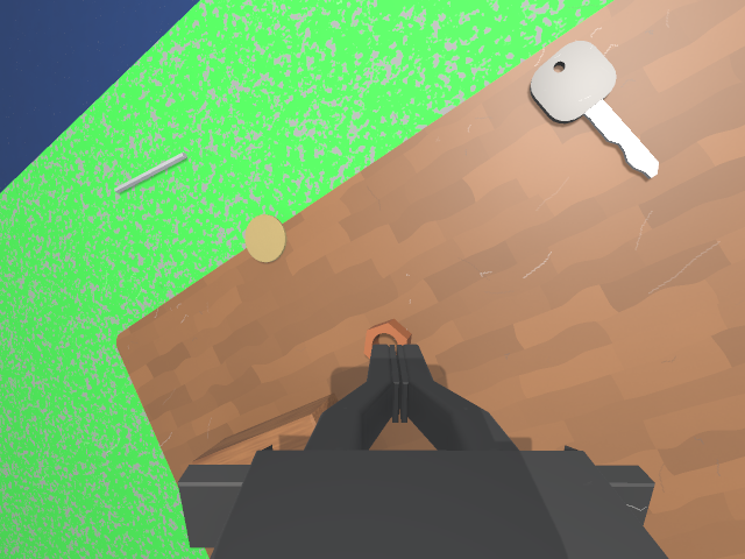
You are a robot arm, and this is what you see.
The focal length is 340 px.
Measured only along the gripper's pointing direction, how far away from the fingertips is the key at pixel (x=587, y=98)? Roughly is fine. Close to 1 cm.
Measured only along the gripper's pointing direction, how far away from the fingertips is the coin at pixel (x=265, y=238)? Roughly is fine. Close to 5 cm.
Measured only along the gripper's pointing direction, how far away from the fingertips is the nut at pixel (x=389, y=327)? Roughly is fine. Close to 1 cm.
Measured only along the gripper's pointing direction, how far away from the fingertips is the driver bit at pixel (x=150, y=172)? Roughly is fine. Close to 8 cm.
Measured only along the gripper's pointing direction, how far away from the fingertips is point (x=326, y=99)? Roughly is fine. Close to 5 cm.
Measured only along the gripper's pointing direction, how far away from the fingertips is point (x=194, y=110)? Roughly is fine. Close to 8 cm.
